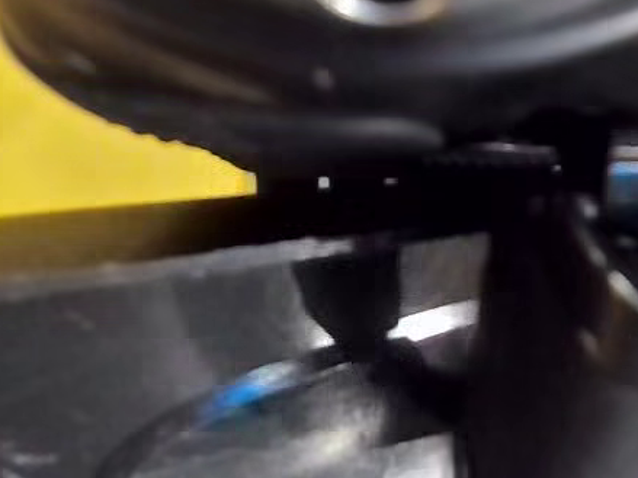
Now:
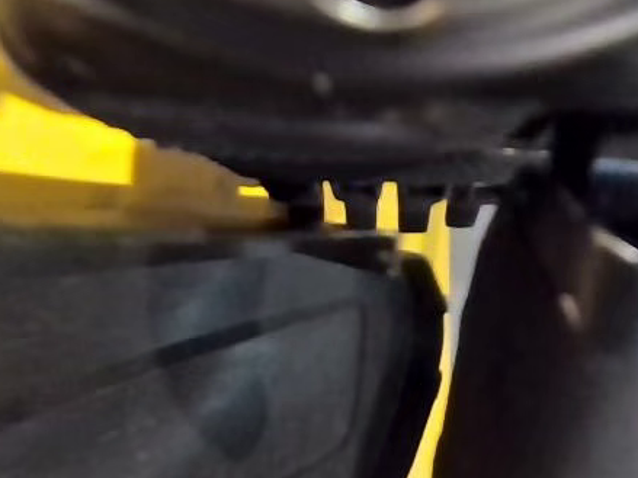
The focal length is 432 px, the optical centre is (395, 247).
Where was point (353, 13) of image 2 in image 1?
moved
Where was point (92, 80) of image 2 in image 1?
on the gripper
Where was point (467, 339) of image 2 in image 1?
on the gripper
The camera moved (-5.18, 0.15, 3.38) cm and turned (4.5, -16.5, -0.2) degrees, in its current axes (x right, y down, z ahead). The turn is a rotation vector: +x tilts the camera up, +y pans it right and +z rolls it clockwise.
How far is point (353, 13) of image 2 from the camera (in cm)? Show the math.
In image 1: it moved, so can't triangulate
Depth by eye ≈ 4.6 cm
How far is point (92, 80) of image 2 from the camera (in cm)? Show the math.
In image 1: it moves with the camera, so can't triangulate
Depth by eye ≈ 5.4 cm
